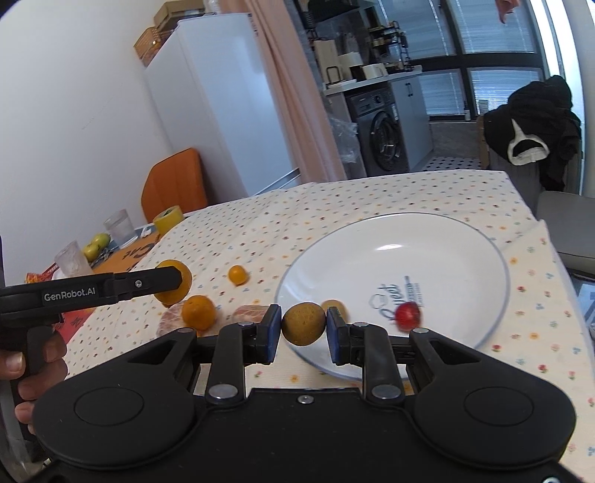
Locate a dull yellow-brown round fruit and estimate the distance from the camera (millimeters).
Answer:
[303, 323], 125 millimeters

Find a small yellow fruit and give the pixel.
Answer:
[333,303]

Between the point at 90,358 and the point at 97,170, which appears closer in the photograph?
the point at 90,358

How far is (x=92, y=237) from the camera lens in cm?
108.8

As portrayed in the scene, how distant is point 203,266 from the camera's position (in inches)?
16.87

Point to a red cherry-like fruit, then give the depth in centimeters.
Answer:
[407,315], 20.2 centimeters

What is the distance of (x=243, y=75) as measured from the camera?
1.014 m

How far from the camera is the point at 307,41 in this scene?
1.254 metres

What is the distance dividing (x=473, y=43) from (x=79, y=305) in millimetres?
2864

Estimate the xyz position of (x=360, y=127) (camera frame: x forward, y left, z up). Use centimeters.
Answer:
(158.2, -33.4, 73.0)

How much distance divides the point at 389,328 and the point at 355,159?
1.485 metres

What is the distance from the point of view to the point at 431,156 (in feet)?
7.992

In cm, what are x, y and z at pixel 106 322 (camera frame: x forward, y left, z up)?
(37.7, 34.9, -13.3)

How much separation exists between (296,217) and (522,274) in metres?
0.345

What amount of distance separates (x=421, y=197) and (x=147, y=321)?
45.2cm

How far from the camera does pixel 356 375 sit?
16.5cm

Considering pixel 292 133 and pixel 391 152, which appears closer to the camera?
pixel 292 133

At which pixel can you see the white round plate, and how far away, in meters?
[465, 238], 0.243 meters

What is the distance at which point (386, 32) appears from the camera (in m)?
2.025

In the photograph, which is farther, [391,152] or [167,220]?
[391,152]

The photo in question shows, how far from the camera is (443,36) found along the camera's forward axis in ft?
5.805
